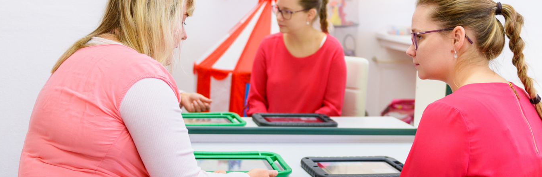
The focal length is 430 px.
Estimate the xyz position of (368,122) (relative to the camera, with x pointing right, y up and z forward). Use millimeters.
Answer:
(326, -115, 1450)

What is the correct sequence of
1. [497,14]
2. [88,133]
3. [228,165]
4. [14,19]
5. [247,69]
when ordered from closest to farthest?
[88,133], [497,14], [228,165], [14,19], [247,69]

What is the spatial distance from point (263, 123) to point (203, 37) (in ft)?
1.25

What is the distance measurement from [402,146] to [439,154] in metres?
0.64

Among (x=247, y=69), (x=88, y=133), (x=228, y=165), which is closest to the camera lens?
(x=88, y=133)

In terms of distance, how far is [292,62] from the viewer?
1680 mm

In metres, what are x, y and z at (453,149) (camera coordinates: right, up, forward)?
(0.28, -0.09, 0.66)

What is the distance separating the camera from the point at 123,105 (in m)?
0.62

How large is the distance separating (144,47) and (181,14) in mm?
98

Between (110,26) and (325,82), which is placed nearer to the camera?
(110,26)

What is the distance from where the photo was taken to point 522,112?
0.70m

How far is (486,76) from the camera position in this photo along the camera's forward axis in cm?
74

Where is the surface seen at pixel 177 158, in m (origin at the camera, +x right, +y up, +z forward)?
(-0.14, -0.10, 0.64)

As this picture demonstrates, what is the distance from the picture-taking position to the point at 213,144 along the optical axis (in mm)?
1239

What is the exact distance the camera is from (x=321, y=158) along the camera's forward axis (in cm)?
104

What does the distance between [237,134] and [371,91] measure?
619mm

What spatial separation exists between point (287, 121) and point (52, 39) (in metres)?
0.73

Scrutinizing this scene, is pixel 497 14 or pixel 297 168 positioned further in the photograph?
pixel 297 168

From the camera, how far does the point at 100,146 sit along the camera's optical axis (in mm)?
624

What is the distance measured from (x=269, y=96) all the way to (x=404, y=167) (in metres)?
0.95

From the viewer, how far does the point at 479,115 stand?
0.66 metres

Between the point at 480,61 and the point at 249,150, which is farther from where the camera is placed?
the point at 249,150

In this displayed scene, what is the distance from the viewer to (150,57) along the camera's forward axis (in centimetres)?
70
